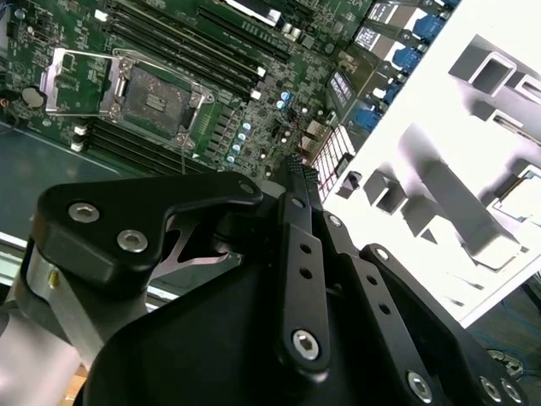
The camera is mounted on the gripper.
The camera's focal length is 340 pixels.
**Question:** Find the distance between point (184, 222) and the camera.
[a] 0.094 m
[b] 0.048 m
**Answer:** [a]

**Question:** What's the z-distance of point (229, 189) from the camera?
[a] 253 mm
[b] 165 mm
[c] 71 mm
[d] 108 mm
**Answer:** [d]

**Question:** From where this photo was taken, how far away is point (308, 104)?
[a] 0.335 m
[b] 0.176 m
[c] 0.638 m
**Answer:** [a]

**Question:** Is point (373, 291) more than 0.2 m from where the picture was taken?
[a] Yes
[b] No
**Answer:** [b]

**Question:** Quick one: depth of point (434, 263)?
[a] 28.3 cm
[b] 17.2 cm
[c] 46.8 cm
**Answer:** [c]

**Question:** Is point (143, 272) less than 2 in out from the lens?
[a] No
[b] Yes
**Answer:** [a]

